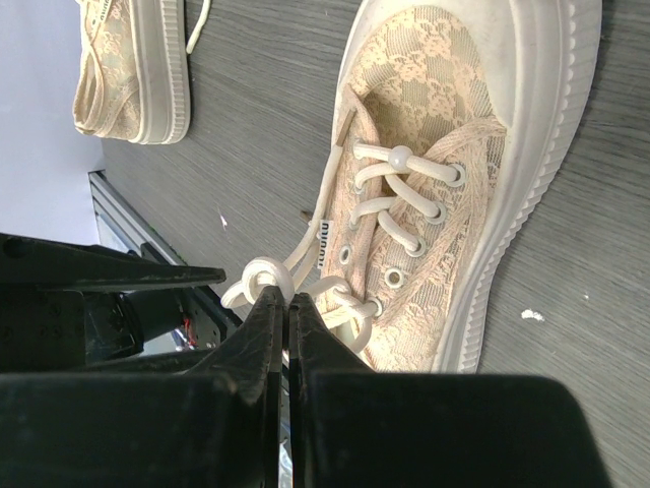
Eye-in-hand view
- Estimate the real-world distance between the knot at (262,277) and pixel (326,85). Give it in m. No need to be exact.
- 0.16 m
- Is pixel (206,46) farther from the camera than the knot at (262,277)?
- yes
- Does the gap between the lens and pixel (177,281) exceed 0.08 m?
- yes
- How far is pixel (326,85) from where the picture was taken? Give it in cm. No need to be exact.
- 27 cm
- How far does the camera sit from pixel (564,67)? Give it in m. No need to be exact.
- 0.15 m
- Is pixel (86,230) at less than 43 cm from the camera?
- no
